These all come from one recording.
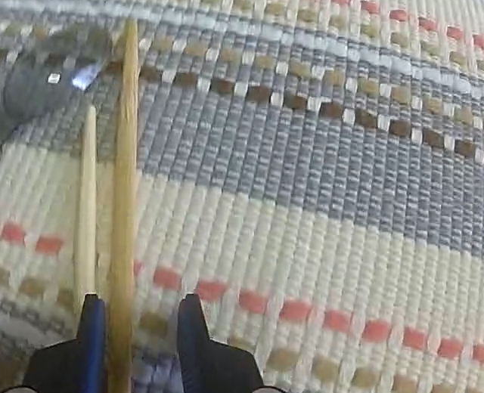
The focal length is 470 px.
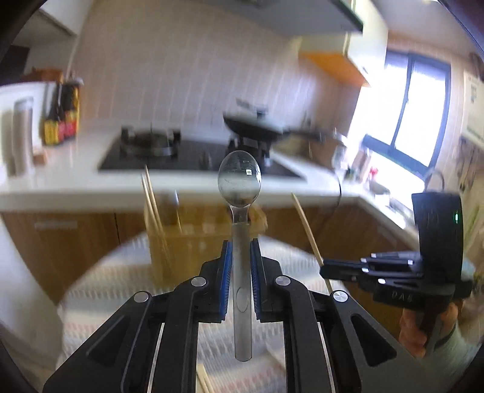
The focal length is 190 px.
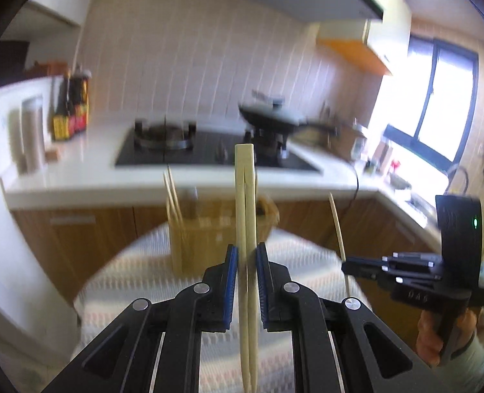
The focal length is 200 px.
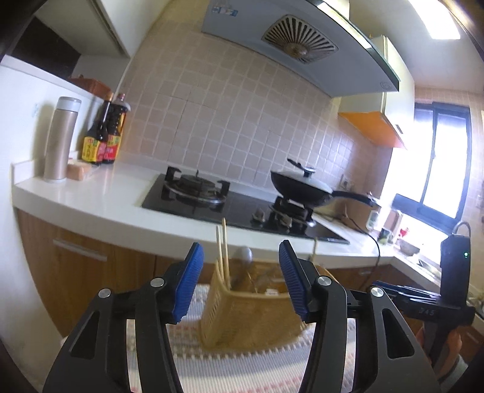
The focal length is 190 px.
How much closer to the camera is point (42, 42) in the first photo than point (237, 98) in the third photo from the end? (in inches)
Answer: 29.3
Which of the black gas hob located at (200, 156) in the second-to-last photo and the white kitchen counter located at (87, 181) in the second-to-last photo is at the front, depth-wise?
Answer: white kitchen counter
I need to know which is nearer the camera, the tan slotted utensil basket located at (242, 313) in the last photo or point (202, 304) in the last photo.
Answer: tan slotted utensil basket located at (242, 313) in the last photo
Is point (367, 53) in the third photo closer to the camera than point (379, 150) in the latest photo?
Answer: yes
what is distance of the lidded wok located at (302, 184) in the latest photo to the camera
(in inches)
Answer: 25.7
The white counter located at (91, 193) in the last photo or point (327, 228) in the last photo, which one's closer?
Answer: white counter located at (91, 193) in the last photo
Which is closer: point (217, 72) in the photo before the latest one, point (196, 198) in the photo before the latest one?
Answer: point (196, 198) in the photo before the latest one
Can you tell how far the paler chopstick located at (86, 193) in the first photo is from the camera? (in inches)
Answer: 5.6
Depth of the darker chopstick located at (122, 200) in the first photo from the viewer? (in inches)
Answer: 5.6
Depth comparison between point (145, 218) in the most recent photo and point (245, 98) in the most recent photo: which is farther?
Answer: point (245, 98) in the most recent photo
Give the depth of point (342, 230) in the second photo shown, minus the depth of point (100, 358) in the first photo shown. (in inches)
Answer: 33.4
